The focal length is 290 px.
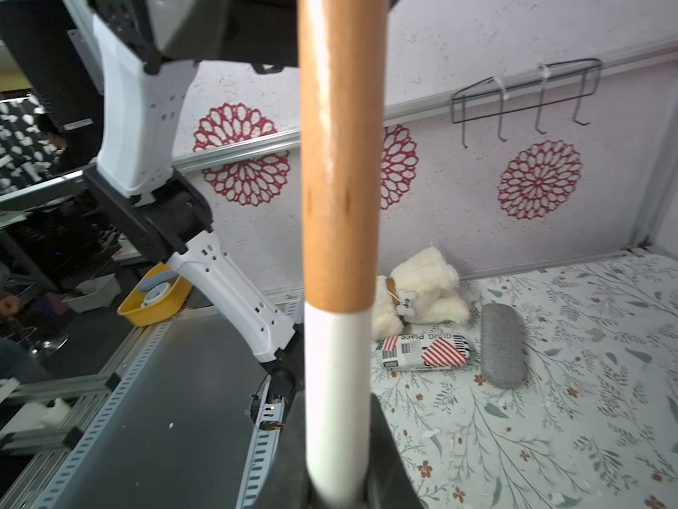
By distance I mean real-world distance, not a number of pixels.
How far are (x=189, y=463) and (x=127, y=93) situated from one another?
20.80 inches

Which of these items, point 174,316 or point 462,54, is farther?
point 174,316

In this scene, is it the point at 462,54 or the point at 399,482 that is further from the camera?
the point at 462,54

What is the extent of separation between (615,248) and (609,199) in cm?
13.6

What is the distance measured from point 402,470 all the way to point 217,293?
36.1cm

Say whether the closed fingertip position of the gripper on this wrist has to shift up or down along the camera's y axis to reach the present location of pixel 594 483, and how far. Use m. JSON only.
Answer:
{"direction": "down", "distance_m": 0.215}

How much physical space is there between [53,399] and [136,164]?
74.1cm

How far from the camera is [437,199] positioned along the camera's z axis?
662mm

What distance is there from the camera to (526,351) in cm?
51.1

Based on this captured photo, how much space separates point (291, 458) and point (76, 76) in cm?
86.4

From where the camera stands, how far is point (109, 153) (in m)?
0.281

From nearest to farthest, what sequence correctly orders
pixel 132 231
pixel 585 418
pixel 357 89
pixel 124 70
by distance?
pixel 357 89 → pixel 124 70 → pixel 132 231 → pixel 585 418

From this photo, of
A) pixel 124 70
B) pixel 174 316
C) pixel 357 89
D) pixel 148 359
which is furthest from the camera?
pixel 174 316

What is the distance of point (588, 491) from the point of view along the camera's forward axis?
1.166 ft

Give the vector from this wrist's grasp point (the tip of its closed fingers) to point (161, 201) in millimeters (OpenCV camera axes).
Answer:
(-210, -108, 238)

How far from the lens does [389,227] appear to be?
2.307 feet

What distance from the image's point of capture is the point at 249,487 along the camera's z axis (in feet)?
1.433

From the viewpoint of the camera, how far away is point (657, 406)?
0.407 m

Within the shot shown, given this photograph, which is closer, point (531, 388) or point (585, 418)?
point (585, 418)

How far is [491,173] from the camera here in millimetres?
626

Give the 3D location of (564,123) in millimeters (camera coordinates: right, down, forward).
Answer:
(452, -245, 568)

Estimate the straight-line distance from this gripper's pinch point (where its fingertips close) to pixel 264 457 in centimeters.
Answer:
46.5

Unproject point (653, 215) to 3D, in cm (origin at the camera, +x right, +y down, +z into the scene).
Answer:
(71.0, -8.3, 64.6)

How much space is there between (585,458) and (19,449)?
40.18 inches

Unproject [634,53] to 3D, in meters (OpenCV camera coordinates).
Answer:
(0.509, -0.323, 0.488)

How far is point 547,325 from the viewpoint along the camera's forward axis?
0.543 meters

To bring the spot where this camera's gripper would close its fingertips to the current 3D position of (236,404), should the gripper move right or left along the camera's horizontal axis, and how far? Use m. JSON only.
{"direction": "left", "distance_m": 0.199}
